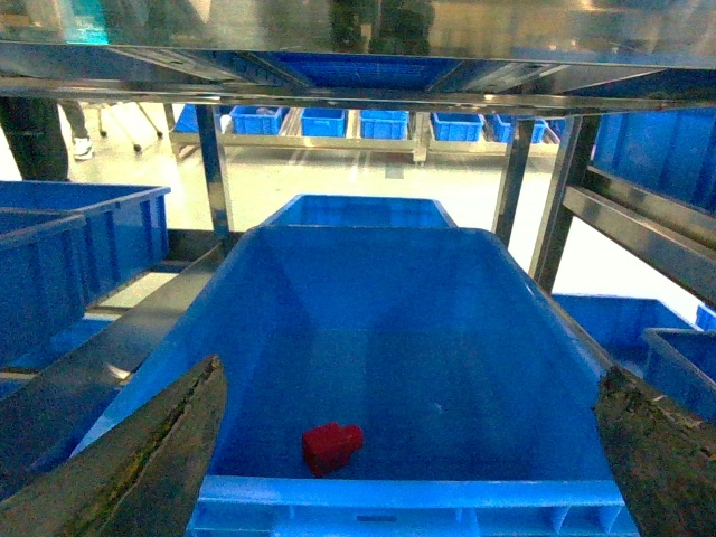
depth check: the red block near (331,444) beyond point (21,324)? no
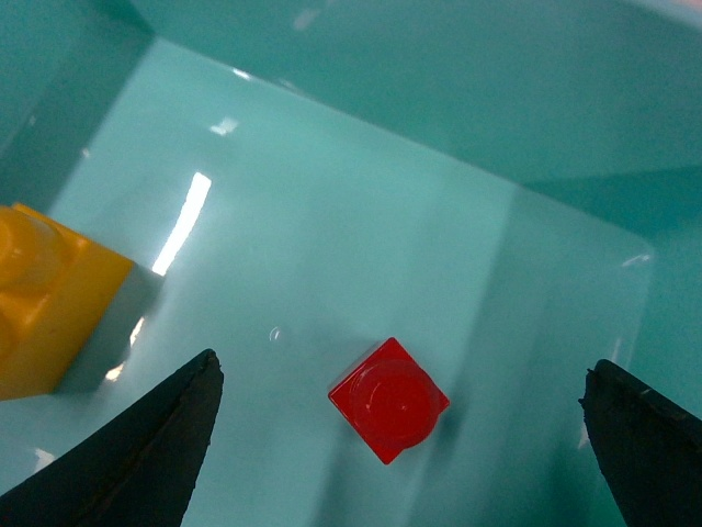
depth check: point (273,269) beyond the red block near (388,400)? yes
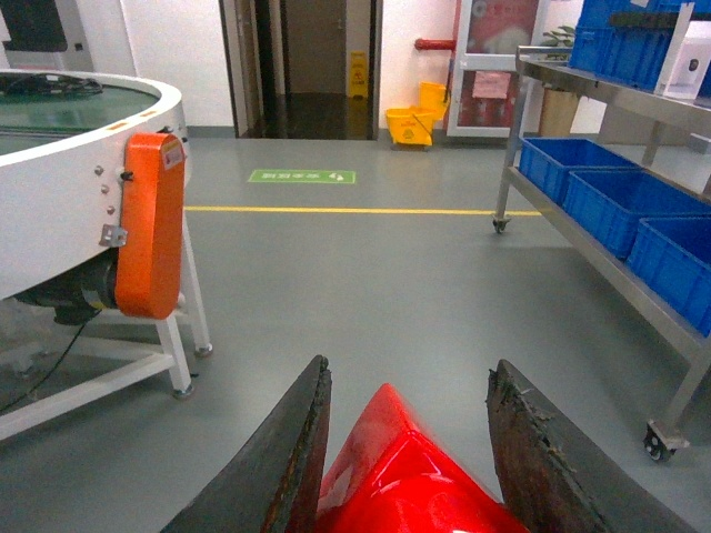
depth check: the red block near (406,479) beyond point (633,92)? no
